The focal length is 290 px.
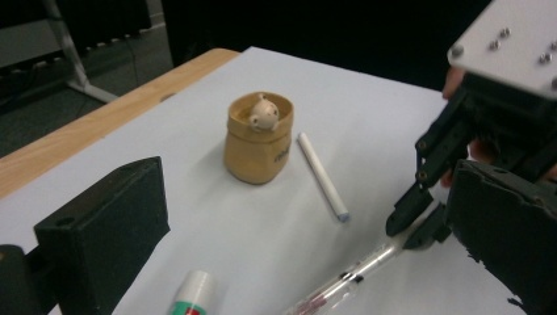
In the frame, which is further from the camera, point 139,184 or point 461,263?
point 461,263

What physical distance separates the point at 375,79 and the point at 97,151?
488 mm

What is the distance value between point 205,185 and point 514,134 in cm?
27.7

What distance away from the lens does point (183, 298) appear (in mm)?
207

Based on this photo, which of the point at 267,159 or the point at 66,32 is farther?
the point at 66,32

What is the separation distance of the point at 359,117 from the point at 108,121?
0.39 m

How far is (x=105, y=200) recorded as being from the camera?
0.06m

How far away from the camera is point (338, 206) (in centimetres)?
30.0

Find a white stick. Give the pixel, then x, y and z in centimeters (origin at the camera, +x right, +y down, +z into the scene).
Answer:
(322, 177), at (5.3, 2.4, 33.2)

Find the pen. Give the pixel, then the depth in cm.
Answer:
[348,278], 18.0 cm

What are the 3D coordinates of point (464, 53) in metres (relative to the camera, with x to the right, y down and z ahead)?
(0.110, -0.061, 0.166)

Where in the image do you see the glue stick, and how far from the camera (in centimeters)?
(192, 295), 20.7 centimeters

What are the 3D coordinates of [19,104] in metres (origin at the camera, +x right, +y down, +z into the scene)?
(-1.372, -0.282, 1.502)

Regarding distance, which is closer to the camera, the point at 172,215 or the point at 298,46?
the point at 172,215

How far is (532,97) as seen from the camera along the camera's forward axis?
0.16 m

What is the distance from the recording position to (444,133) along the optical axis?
201mm

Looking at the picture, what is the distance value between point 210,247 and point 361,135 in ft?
0.88

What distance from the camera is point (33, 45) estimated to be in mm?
1363

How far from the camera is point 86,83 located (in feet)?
5.17

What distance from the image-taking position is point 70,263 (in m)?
0.06
